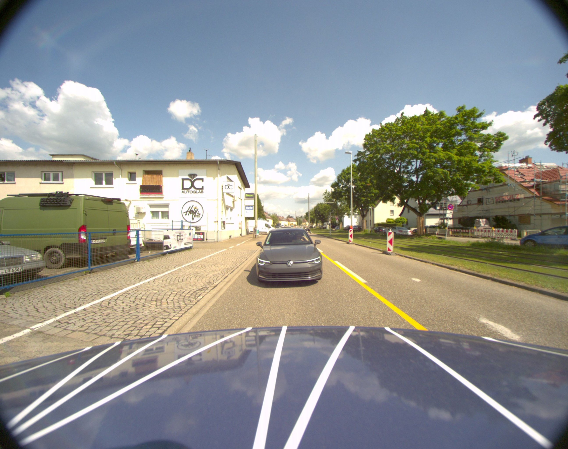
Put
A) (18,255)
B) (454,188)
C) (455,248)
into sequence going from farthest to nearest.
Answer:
1. (454,188)
2. (455,248)
3. (18,255)

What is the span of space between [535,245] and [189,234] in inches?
775

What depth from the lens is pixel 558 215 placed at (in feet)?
69.1

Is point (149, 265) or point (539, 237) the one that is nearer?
point (149, 265)

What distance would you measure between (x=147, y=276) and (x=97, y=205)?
3490 mm

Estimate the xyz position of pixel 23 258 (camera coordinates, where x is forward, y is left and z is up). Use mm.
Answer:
(4479, 5864, -720)

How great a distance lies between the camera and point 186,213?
17.8m

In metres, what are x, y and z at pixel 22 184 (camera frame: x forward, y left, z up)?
(17.95, 23.61, 3.79)

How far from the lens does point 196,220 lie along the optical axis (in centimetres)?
1785

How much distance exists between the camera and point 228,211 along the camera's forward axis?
68.3 feet

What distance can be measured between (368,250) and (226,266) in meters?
9.37

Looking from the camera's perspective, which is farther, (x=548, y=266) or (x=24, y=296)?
(x=548, y=266)

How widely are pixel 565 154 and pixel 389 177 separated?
40.7 ft

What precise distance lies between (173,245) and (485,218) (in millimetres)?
39782

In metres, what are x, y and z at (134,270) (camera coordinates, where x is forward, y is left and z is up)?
(7.25, 5.49, -1.58)

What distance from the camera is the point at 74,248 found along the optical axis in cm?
556

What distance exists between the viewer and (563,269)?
7474 millimetres

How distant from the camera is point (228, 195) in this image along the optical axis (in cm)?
1997

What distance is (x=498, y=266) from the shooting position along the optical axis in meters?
7.97

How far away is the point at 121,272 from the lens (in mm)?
6909

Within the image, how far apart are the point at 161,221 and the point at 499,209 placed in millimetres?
41569

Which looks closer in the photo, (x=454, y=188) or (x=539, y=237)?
(x=539, y=237)

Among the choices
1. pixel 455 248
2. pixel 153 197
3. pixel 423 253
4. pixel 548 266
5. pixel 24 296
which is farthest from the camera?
pixel 153 197
